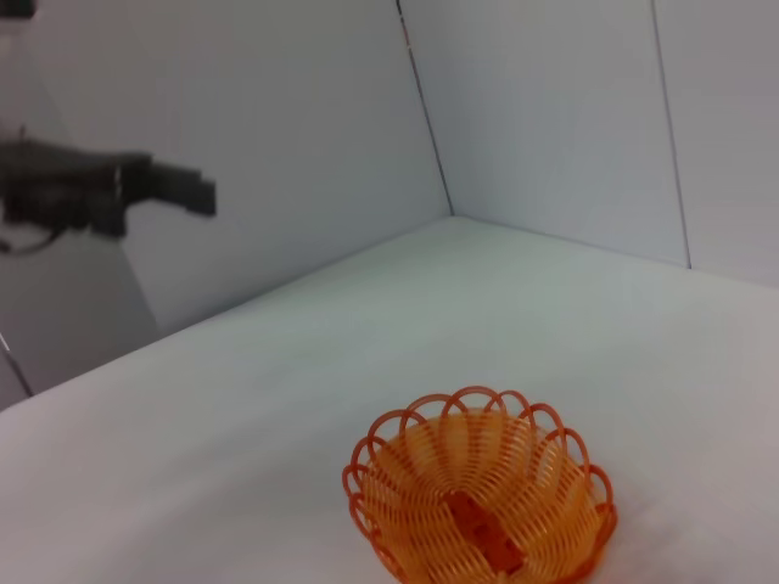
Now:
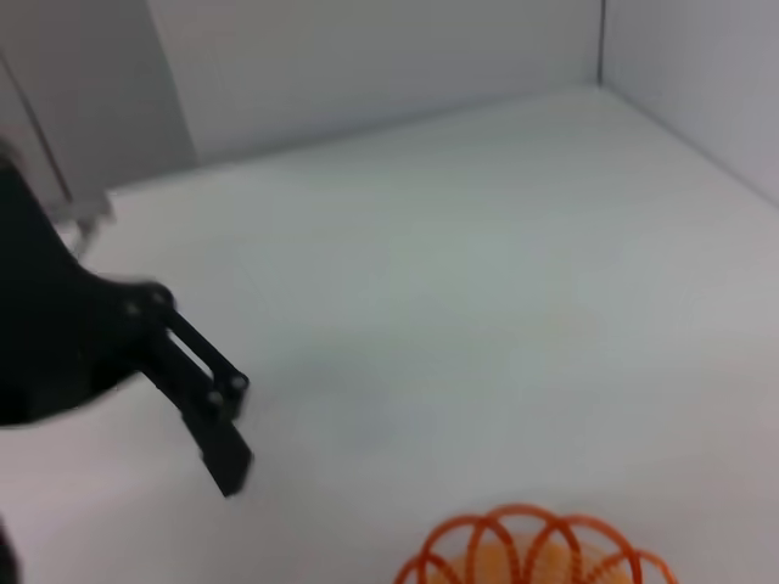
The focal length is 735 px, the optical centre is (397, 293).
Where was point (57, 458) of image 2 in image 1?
[101, 515]
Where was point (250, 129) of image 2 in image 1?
[199, 298]
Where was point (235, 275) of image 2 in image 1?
[209, 385]
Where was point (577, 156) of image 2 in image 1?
[445, 256]
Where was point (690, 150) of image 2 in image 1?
[521, 233]
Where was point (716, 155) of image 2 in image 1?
[537, 230]
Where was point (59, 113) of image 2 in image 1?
[31, 344]
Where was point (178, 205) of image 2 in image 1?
[152, 360]
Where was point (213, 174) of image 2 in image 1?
[176, 336]
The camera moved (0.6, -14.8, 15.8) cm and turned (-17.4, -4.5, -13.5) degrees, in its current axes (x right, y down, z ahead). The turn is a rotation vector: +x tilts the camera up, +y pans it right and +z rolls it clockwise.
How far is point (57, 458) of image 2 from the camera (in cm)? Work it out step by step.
Match in image 1: (101, 515)
Lens distortion: small
Without the rotation = (101, 515) rotated by (17.4, 4.5, 13.5) degrees = (158, 221)
Shift in y = 221 - 458 = -237 px
Pixels from centre = 221 - 293 = -72 px
Depth = (focal length × move down - pixels from centre × move ahead) / shift = (735 × (-14.8) - (-72) × 15.8) / (-237) = (-10878 - (-1137.6)) / (-237) = -9740.4 / (-237) = 41.1 cm
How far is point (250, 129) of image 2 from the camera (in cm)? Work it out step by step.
Match in image 1: (199, 298)
Lens distortion: small
Without the rotation = (199, 298) rotated by (17.4, 4.5, 13.5) degrees = (282, 30)
Shift in y = 30 - 129 = -99 px
Pixels from centre = 30 - 293 = -263 px
Depth = (focal length × move down - pixels from centre × move ahead) / shift = (735 × (-14.8) - (-263) × 15.8) / (-99) = (-10878 - (-4155.4)) / (-99) = -6722.6 / (-99) = 67.9 cm
